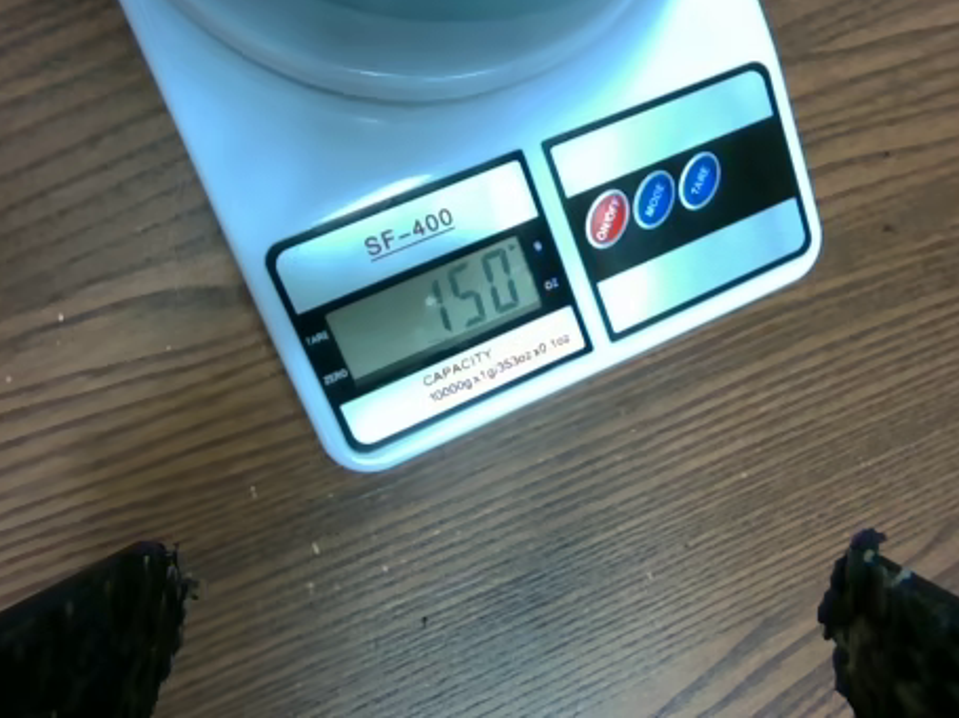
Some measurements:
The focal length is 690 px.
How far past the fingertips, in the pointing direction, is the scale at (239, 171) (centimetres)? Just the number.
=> 8.9
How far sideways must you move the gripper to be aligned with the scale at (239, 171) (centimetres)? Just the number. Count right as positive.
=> -6.4
